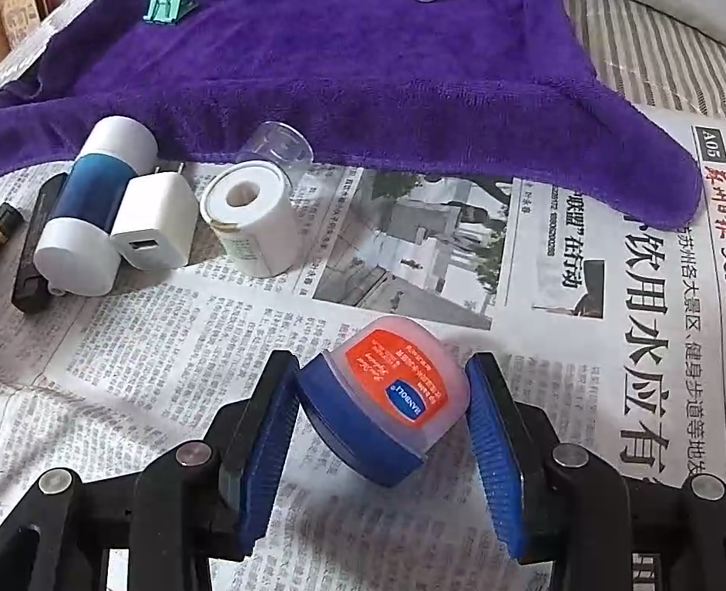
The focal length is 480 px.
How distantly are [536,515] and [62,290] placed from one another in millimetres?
194

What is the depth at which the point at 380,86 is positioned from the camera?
0.155m

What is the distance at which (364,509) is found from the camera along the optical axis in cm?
12.0

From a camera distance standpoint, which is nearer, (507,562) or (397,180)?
(507,562)

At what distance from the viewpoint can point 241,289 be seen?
16.9 cm

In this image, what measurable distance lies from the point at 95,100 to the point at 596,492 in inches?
9.52

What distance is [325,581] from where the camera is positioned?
0.112m

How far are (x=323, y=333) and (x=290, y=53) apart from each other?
0.166 m

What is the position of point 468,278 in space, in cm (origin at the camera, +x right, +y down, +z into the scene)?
(3.5, -0.5, 15.6)

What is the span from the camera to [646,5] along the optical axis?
23.2cm

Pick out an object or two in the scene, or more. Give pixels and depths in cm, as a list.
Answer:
- blue Vaseline jar [383, 406]: 10.3 cm

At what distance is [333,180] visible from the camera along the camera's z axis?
188 mm

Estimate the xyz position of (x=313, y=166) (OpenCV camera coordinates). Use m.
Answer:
(-0.021, -0.054, 0.193)

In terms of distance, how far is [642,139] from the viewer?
13.5 cm

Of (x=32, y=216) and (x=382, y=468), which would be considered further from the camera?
(x=32, y=216)

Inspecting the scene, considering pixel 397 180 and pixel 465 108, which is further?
pixel 397 180

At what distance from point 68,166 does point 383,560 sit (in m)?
0.252

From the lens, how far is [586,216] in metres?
0.159
